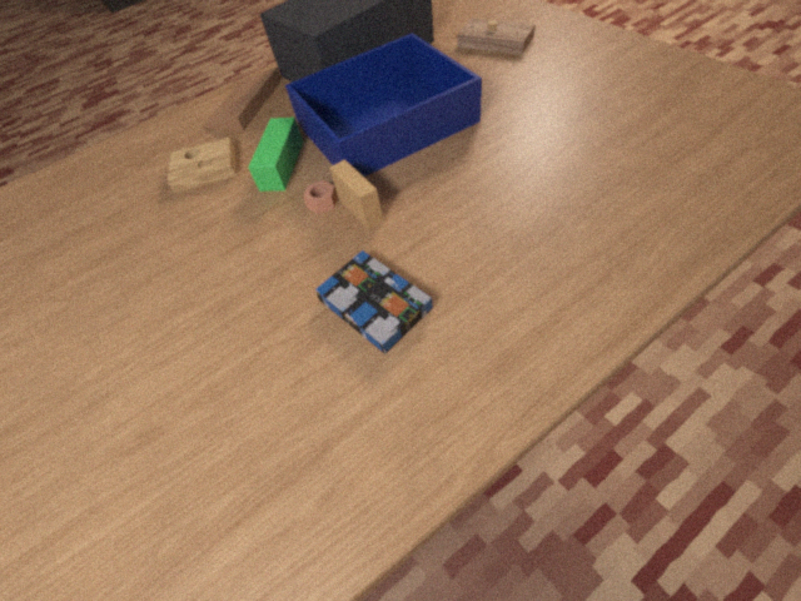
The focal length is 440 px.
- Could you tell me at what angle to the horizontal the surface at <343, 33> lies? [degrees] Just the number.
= 90
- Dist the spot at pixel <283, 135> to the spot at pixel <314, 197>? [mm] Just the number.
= 110
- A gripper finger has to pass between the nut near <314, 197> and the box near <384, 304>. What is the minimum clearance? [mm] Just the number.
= 110
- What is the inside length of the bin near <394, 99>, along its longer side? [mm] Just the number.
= 216
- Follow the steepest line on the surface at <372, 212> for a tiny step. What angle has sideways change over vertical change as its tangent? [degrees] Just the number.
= 0
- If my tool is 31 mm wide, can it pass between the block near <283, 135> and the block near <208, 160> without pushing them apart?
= Yes.
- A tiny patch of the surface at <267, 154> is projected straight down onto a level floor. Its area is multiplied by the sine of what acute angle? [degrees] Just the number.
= 90
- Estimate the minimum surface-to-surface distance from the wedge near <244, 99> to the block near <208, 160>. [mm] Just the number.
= 46
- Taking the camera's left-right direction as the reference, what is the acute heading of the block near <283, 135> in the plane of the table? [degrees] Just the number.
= 84
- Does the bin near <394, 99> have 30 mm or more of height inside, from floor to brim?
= Yes.
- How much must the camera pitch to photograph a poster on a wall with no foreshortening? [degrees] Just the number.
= 54
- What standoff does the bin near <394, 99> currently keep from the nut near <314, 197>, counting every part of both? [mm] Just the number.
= 27
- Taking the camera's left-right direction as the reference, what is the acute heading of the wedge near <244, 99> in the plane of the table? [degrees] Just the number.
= 75
